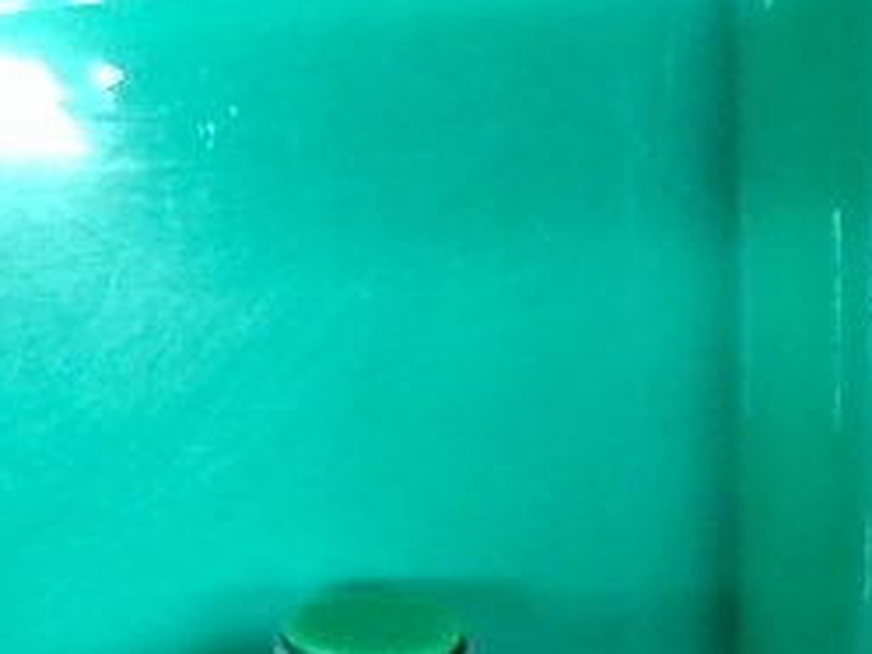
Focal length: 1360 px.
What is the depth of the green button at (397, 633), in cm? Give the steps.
True size ≈ 2.3 cm
Endpoints: (285, 633), (460, 633)
Size in the image = 460 - 285 = 175 px
Depth = focal length · true size / size in the image = 1360 · 2.3 / 175 = 17.9 cm
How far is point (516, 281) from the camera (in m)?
0.188
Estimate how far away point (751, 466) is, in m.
0.193
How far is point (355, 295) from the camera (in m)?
0.188
